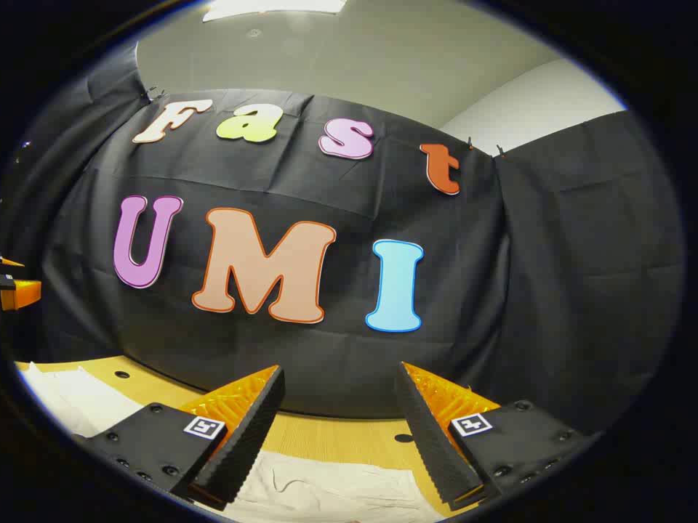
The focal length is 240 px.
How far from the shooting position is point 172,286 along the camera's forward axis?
0.509 metres

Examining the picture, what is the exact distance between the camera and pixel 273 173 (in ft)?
1.973

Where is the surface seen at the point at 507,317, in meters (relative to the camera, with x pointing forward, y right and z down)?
(0.722, 0.611, 0.236)

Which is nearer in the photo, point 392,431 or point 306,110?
point 392,431

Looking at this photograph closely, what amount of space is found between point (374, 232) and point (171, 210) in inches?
23.99

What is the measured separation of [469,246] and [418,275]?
0.251 m

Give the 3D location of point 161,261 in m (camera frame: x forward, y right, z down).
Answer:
(0.497, -0.526, -0.005)

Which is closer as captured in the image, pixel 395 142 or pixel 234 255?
pixel 234 255

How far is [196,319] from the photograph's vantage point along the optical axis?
517mm

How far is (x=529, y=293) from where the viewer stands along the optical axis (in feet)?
2.181

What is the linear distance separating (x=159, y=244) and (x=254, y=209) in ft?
1.025

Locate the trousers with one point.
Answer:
(324, 495)

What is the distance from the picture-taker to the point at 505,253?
30.68 inches

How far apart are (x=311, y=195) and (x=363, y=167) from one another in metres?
0.205

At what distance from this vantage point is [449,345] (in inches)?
24.75

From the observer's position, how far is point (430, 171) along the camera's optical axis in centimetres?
74.6

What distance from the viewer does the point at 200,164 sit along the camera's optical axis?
565 millimetres
